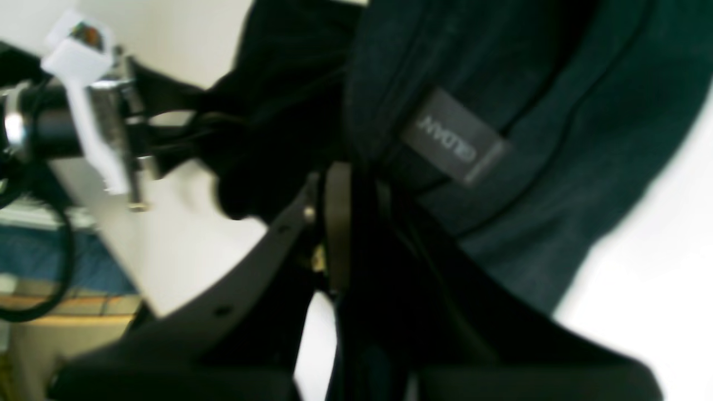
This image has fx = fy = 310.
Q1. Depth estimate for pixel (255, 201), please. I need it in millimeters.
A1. ~268 mm.

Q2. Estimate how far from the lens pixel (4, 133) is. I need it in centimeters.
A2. ~21.3 cm.

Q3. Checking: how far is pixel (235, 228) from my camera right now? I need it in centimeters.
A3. ~30.8 cm.

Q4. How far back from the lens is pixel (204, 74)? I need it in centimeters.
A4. ~33.3 cm.

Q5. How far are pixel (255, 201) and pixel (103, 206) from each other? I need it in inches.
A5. ~10.1 in.

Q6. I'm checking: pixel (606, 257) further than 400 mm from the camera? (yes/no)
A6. No.

